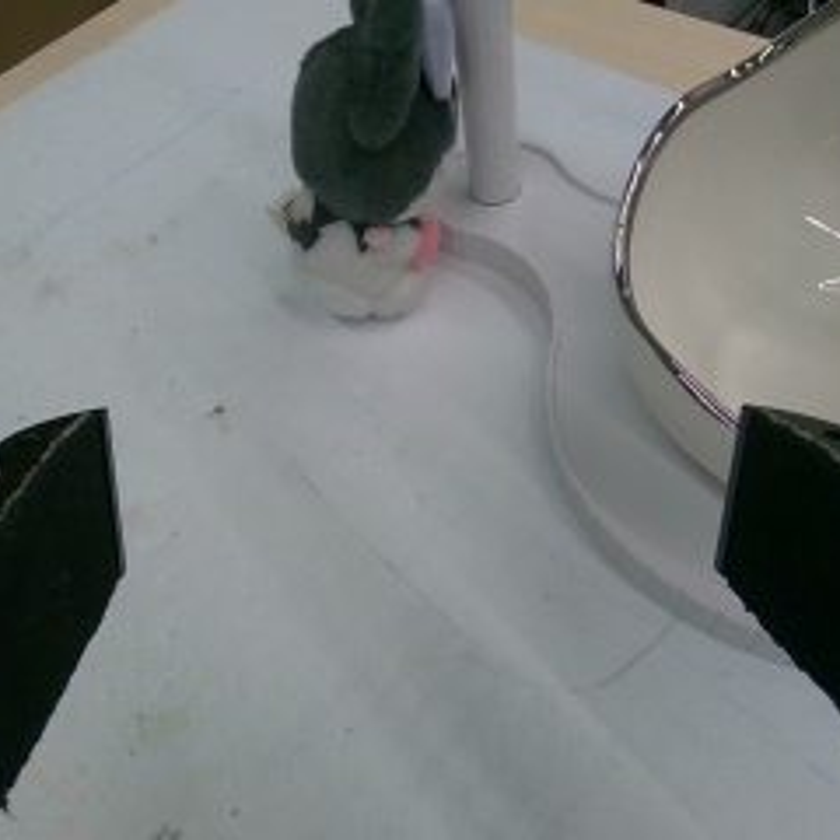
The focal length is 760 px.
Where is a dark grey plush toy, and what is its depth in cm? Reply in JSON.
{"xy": [372, 92], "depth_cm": 20.8}
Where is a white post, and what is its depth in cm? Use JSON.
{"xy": [495, 166], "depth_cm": 29.3}
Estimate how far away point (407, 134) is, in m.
0.23
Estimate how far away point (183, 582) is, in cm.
25.4
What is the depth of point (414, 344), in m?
0.29
